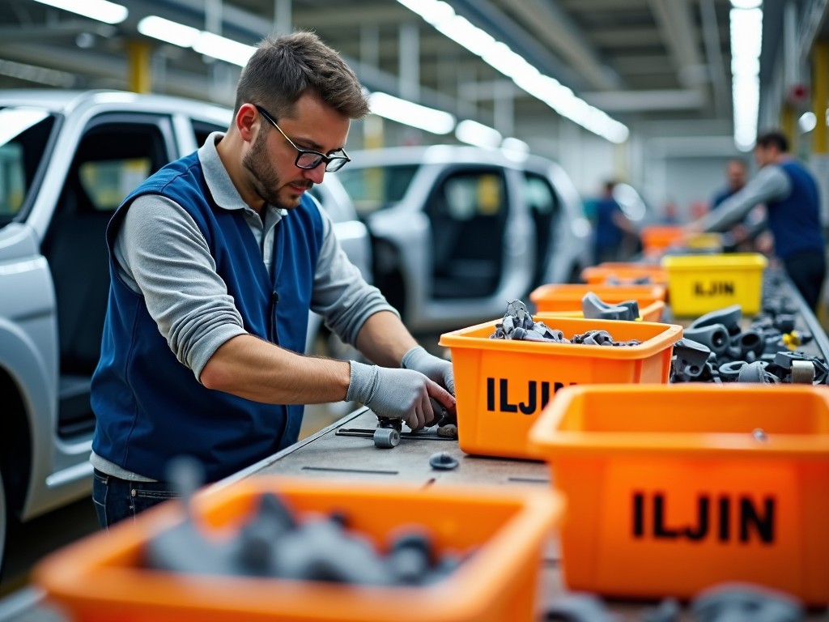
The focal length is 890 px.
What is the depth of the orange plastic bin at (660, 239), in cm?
694.1
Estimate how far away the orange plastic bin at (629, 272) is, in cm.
379.7
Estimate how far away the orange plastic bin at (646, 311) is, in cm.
238.2
